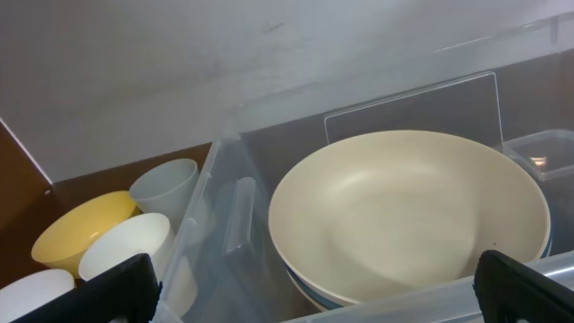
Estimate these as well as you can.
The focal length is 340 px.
<question>In which direction and by how much should the end effector translate sideways to align with the yellow bowl at column 62, row 245? Use mm. A rough figure will do.</question>
<answer>left: 314</answer>
<question>How much farther forward along the gripper's pointing direction is the yellow bowl at column 62, row 245 than the fingertips? Use mm. A rough figure will do. Digits only.</question>
<answer>240</answer>
